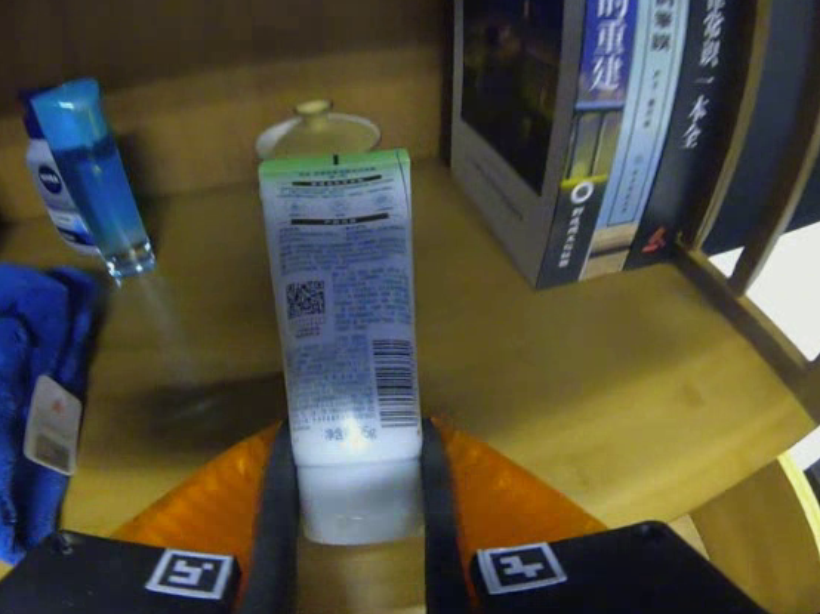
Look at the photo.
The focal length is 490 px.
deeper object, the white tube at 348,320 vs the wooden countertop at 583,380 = wooden countertop
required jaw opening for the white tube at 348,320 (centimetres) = 3.4
